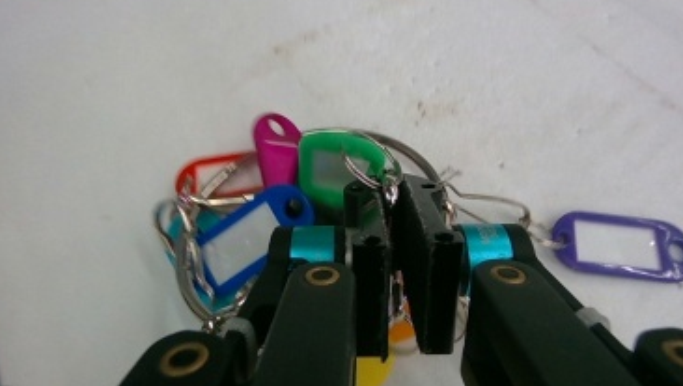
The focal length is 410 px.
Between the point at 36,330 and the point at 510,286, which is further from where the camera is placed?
the point at 36,330

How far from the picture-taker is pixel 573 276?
0.445 ft

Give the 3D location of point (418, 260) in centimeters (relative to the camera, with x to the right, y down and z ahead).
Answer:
(1.7, 1.4, 8.6)

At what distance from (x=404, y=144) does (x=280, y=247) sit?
91 mm

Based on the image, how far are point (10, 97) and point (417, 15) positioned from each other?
193 millimetres

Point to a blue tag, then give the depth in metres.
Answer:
(241, 237), 0.112 metres

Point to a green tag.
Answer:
[338, 163]

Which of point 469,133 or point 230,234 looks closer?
point 230,234

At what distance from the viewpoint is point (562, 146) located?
161 millimetres

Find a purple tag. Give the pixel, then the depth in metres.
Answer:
(624,245), 0.140 metres

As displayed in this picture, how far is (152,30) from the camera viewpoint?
202 mm

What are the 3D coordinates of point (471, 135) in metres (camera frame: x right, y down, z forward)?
(0.053, -0.024, 0.165)

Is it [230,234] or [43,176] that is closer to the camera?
[230,234]

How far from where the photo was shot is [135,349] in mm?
129

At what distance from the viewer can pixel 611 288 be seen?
133mm

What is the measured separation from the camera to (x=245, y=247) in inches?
4.37

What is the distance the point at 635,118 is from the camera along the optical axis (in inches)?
6.53

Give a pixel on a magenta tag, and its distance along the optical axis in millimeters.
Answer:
(275, 140), 144 millimeters

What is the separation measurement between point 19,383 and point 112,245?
4.8 cm

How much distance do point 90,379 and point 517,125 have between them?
178 millimetres

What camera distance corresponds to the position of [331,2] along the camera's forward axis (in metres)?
0.209

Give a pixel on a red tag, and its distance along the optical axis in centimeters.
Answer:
[213, 176], 15.8 centimeters
